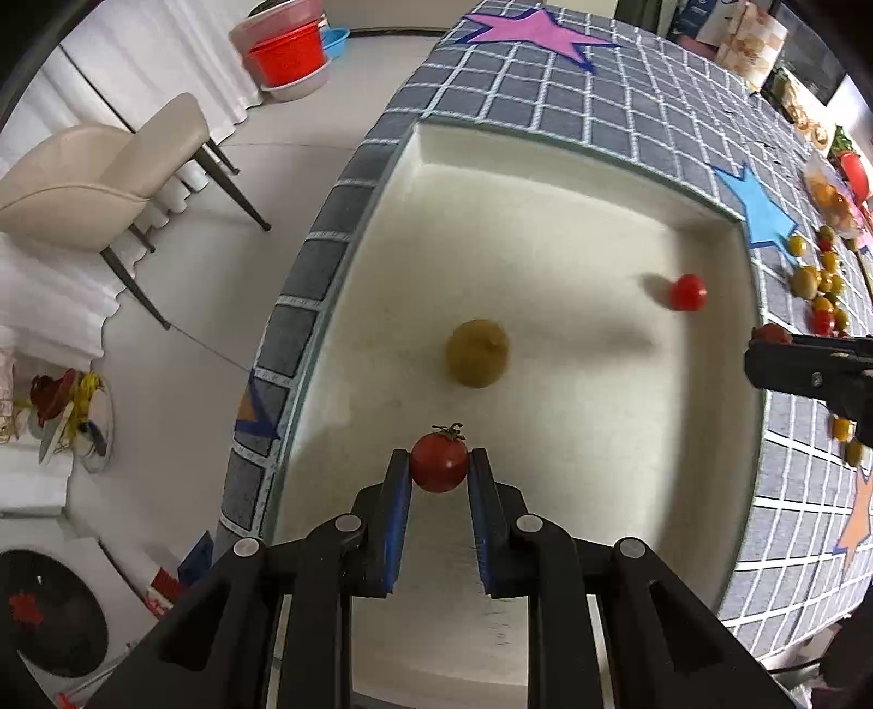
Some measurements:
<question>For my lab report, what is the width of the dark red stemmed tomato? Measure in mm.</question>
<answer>21</answer>
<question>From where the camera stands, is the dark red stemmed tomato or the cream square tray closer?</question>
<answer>dark red stemmed tomato</answer>
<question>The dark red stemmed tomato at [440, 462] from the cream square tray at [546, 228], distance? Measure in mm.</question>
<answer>134</answer>
